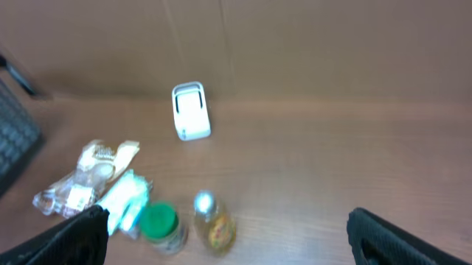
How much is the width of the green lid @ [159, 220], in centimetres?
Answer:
6.5 centimetres
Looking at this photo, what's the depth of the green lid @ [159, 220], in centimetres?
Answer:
42.2 centimetres
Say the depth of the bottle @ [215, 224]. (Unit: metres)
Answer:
0.373 metres
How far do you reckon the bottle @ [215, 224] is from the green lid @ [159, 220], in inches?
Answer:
4.5 inches
